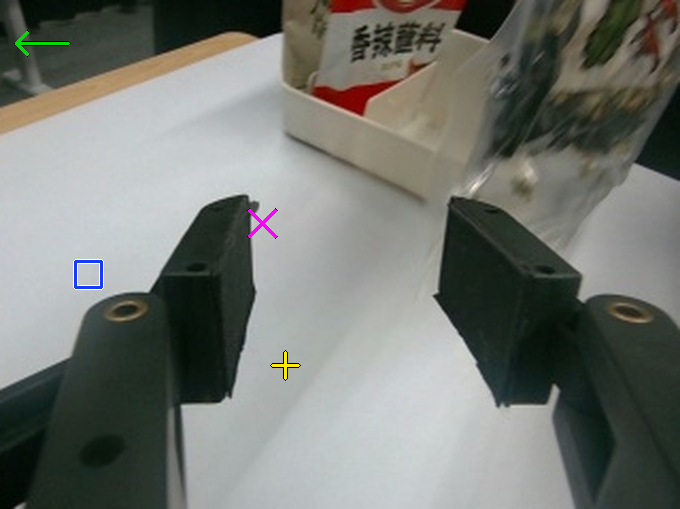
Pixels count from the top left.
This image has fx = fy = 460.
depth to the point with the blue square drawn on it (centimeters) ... 26.8
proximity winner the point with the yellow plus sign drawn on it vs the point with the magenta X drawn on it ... point with the yellow plus sign drawn on it
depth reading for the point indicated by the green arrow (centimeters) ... 143.0
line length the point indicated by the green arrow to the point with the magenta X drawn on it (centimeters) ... 162.3
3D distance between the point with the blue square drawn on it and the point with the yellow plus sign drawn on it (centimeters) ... 13.2
